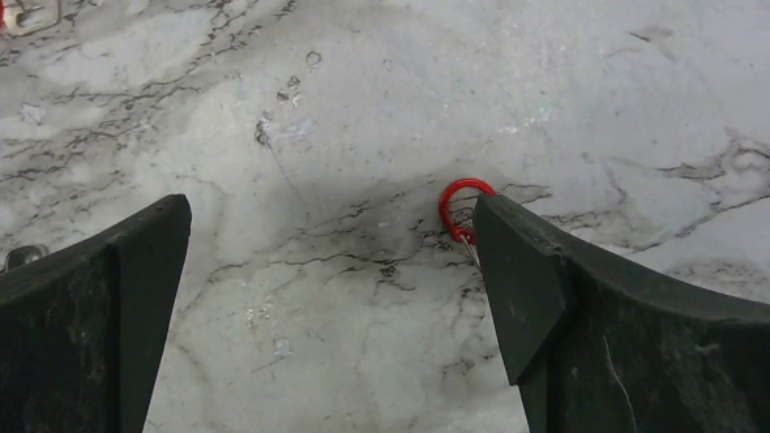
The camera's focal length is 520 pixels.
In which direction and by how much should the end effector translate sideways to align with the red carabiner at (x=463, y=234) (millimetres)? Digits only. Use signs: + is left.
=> -48
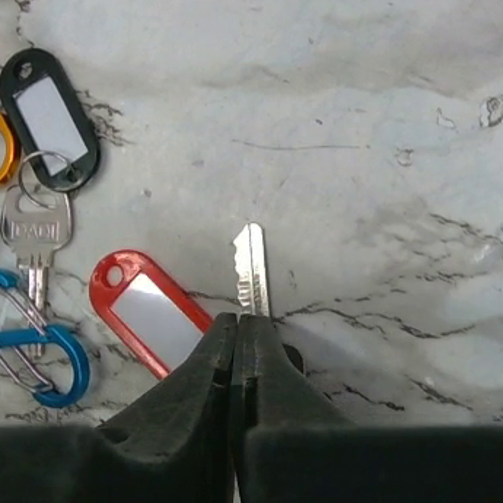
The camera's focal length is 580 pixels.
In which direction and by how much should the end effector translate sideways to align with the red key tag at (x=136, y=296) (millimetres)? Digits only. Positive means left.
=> 30
